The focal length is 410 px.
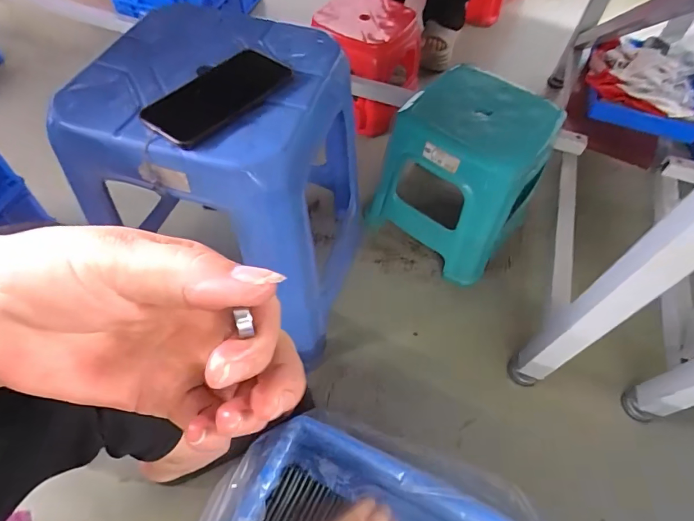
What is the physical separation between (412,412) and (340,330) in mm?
187

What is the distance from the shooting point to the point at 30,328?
0.511 ft

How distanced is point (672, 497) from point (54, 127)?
3.107 feet

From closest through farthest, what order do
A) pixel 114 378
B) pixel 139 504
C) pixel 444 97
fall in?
1. pixel 114 378
2. pixel 139 504
3. pixel 444 97

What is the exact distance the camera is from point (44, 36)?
1145 millimetres

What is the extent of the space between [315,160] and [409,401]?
1.500 feet

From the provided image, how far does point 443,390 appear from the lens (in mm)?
714

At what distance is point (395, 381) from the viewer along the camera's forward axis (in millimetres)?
725

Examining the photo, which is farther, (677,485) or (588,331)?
(677,485)

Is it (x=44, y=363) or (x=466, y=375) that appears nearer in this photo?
(x=44, y=363)

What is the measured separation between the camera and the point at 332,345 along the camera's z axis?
2.440ft

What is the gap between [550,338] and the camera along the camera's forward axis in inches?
24.20

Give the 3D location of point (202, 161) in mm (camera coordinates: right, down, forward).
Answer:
(-144, -98, 414)

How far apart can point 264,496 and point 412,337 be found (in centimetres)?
37.2

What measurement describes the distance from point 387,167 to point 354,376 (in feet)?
1.263

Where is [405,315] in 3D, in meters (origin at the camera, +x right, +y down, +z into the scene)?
(0.112, 0.105, 0.799)

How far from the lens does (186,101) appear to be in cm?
44.5

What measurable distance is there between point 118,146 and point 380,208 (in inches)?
19.83

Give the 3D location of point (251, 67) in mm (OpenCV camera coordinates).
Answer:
(-112, -228, 490)

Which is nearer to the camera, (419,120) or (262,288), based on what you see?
(262,288)

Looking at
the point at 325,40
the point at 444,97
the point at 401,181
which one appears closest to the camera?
the point at 325,40

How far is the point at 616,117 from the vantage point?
0.872 meters

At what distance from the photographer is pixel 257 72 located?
483mm
